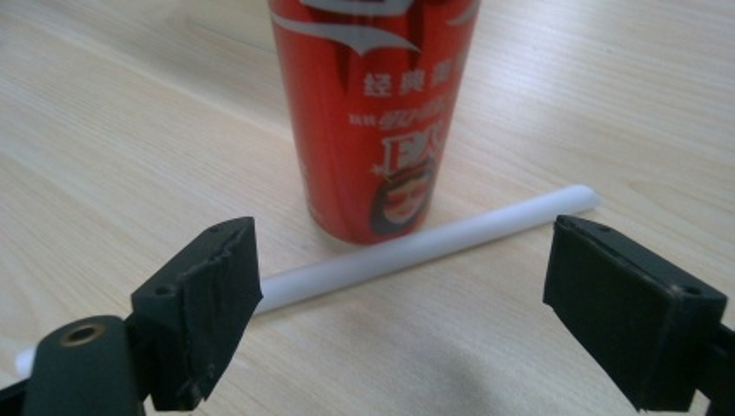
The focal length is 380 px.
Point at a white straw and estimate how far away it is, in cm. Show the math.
Position in the image: (416, 252)
Edges: (418, 232), (427, 260)
Apparent span = sqrt((427 - 418)^2 + (260 - 232)^2) = 29 px
True span: about 1.2 cm
Distance from the camera = focal length * true span / apparent span = 380 * 1.2 / 29 = 15.7 cm
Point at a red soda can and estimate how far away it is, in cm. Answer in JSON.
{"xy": [373, 111], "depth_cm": 10.1}
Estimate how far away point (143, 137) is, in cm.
19.6
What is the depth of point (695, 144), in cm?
20.0
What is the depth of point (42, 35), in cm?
25.3
